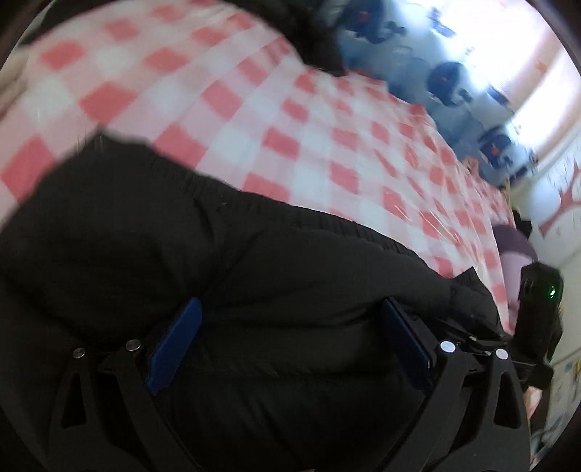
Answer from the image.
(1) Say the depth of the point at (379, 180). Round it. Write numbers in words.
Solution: fourteen inches
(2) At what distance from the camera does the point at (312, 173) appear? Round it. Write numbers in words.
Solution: twelve inches
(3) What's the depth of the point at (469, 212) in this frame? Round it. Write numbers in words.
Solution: twenty-one inches
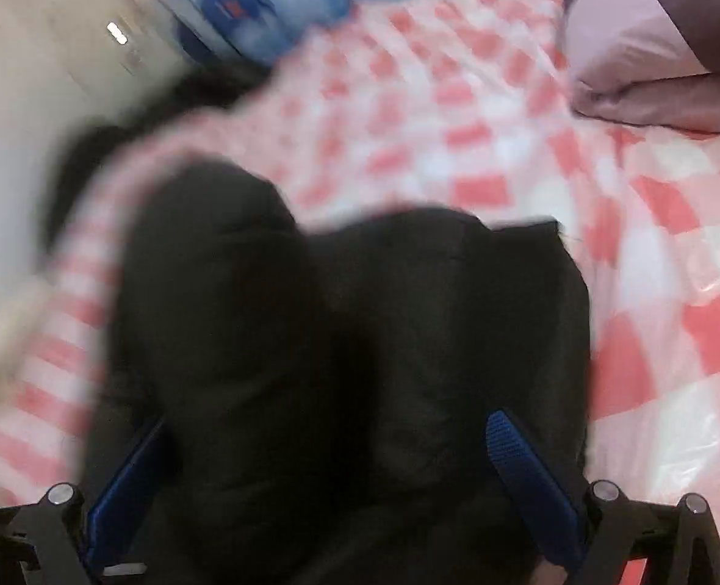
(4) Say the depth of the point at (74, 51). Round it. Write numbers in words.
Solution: thirty-two inches
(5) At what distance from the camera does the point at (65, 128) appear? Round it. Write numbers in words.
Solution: thirty-six inches
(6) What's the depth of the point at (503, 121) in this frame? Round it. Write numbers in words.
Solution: fifteen inches
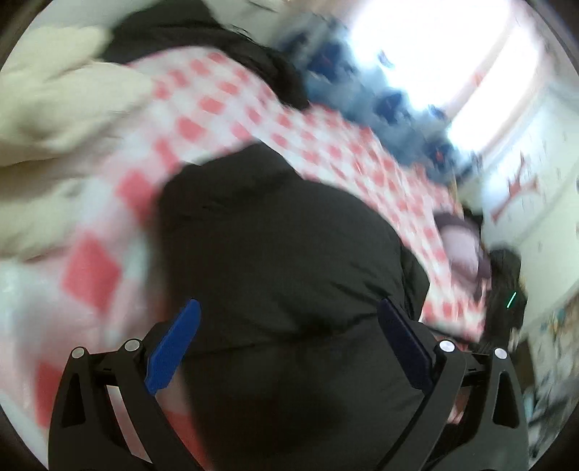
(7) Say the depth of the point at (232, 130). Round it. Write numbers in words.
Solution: eighteen inches
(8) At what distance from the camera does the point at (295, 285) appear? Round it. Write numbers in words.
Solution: six inches
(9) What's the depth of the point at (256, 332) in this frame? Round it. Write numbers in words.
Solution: five inches
